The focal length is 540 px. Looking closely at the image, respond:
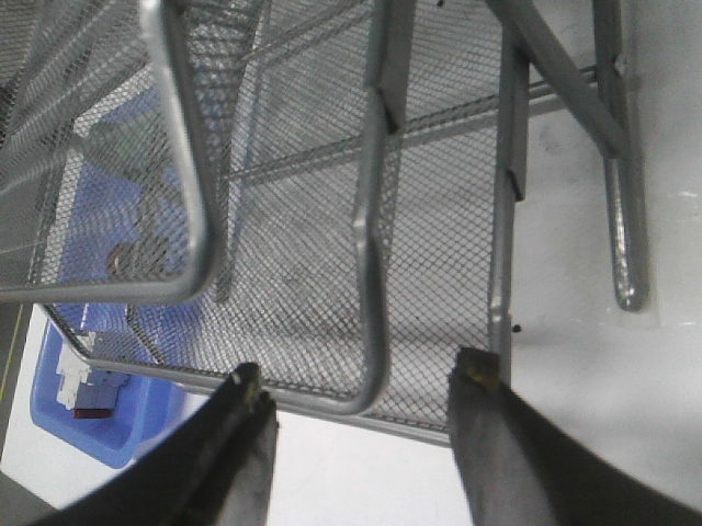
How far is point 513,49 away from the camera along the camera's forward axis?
0.173 meters

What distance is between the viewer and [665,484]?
184mm

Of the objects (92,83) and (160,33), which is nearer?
(160,33)

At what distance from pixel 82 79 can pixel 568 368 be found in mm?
232

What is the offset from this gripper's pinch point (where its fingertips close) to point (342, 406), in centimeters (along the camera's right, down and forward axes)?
(-0.4, 0.9, 2.7)

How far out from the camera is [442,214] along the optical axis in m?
0.272

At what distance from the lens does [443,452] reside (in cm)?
24.5

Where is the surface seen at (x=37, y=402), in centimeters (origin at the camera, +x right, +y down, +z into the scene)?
(-31.6, 15.6, 55.7)

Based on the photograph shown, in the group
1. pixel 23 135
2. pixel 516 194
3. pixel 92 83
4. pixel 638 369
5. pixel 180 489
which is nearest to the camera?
pixel 180 489

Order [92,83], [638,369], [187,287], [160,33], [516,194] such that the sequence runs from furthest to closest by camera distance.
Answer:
[92,83], [638,369], [516,194], [187,287], [160,33]

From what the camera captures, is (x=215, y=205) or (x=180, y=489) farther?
(x=215, y=205)

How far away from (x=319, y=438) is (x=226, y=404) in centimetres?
22.1

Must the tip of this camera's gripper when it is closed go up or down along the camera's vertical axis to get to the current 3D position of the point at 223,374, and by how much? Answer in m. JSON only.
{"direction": "down", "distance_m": 0.032}

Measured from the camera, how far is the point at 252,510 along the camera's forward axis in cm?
9.2

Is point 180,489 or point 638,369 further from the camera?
point 638,369

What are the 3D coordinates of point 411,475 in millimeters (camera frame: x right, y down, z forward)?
(30, 105, 253)

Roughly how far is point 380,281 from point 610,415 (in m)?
0.132

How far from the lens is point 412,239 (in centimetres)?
28.1

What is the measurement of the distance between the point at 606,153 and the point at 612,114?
0.57 inches

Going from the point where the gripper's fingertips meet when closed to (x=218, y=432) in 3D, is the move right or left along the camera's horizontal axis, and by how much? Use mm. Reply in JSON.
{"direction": "left", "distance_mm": 23}

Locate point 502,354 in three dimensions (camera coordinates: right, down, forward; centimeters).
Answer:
(4.8, 3.2, 16.6)

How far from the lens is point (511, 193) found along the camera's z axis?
0.562ft

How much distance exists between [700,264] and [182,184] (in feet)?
0.591

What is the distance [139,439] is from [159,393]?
34 millimetres

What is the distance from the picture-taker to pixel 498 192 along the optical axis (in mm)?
172

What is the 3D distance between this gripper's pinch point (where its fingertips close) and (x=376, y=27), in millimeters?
88

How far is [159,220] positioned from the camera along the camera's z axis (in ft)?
0.471
